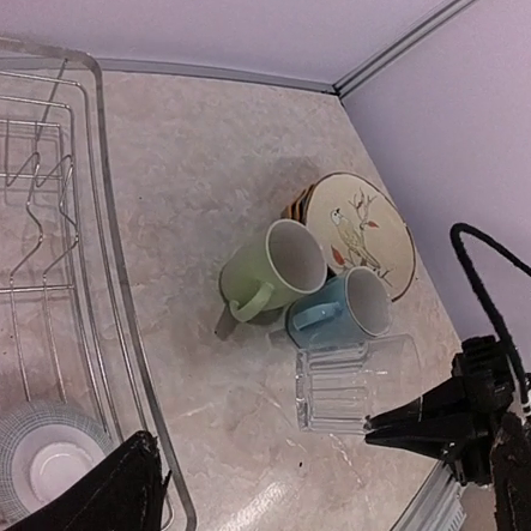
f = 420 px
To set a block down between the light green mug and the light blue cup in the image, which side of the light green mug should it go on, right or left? right
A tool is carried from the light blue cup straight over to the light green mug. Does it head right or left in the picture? left
